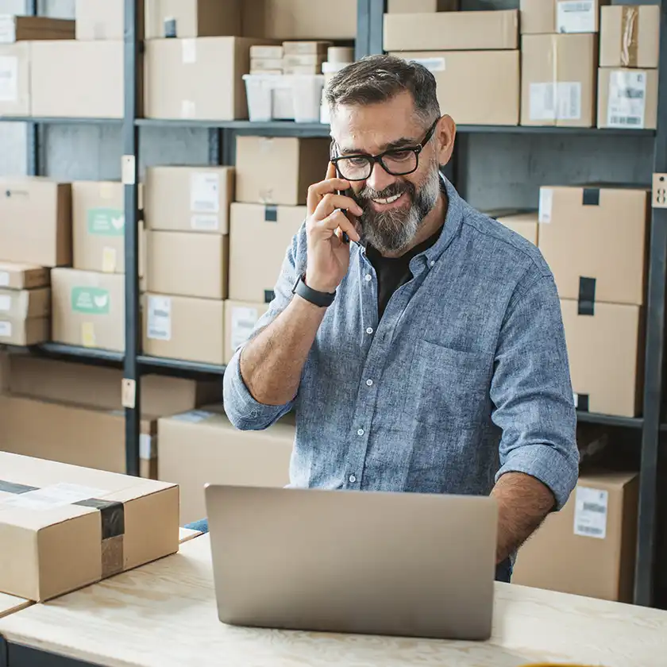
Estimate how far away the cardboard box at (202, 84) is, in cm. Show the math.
Endpoints: (143, 71), (249, 71)
Physical size ≈ 31.9 cm
Size in the image = 249 - 143 = 106 px
Focal length ≈ 1080 px
Distance = focal length × physical size / size in the image = 1080 × 31.9 / 106 = 325.0 cm
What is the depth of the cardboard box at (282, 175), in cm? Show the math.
Endpoints: (235, 168), (326, 168)
Physical size ≈ 27.2 cm
Size in the image = 326 - 235 = 91 px
Distance = focal length × physical size / size in the image = 1080 × 27.2 / 91 = 322.8 cm
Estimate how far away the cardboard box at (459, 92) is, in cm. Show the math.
Endpoints: (396, 55), (519, 55)
Physical size ≈ 32.5 cm
Size in the image = 519 - 396 = 123 px
Distance = focal length × physical size / size in the image = 1080 × 32.5 / 123 = 285.4 cm
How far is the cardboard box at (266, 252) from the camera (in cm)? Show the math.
Endpoints: (266, 205), (266, 303)
Physical size ≈ 29.4 cm
Size in the image = 303 - 205 = 98 px
Distance = focal length × physical size / size in the image = 1080 × 29.4 / 98 = 324.0 cm
